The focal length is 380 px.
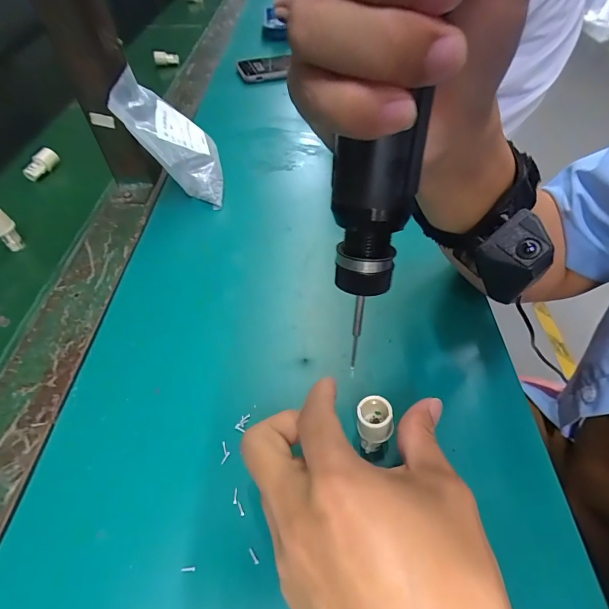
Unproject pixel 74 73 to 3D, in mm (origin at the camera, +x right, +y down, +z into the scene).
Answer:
(-193, -194, 318)

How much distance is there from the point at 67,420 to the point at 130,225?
0.647 feet

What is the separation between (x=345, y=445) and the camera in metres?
0.15

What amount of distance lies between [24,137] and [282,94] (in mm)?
361

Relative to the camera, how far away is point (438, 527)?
130 mm

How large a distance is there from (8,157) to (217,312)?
0.44 m

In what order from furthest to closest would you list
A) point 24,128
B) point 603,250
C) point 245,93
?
point 245,93, point 24,128, point 603,250

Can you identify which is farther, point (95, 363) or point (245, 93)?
point (245, 93)

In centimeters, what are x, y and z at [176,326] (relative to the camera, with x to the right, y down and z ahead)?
(-10.2, 1.7, 30.0)

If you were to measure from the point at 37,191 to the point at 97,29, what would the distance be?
25.3 cm

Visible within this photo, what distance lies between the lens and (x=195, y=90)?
576 mm

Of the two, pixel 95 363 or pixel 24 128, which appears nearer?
pixel 95 363

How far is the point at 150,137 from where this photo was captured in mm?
344

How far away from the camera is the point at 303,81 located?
0.400 feet

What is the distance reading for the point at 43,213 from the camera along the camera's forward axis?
1.632 feet

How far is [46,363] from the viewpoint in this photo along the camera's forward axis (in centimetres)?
26.6

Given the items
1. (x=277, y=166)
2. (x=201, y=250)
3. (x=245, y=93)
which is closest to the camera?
(x=201, y=250)

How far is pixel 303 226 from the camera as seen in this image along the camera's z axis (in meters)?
0.37

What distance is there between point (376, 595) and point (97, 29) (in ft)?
1.36

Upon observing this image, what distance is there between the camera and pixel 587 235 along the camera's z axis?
0.862 feet

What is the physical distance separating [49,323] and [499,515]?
1.097ft

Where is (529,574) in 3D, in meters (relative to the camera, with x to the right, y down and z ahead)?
(0.121, 0.145, 0.203)

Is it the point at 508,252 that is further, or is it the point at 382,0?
the point at 508,252
